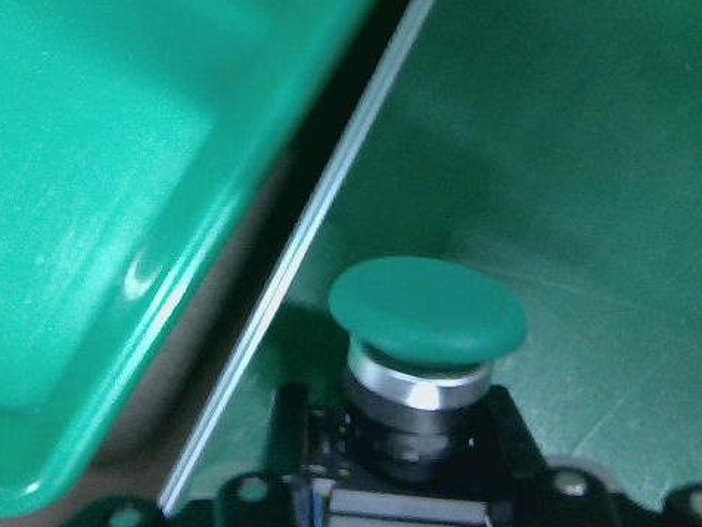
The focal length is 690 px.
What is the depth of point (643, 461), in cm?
18.1
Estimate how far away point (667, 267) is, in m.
0.17
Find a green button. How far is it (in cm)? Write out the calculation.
Location: (432, 313)
Edges: (332, 312), (524, 312)
Span in the image = 524 - 332 = 192 px
True span ≈ 3.9 cm
Depth = focal length × true span / span in the image = 690 × 3.9 / 192 = 14.0 cm
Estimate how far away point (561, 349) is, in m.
0.17
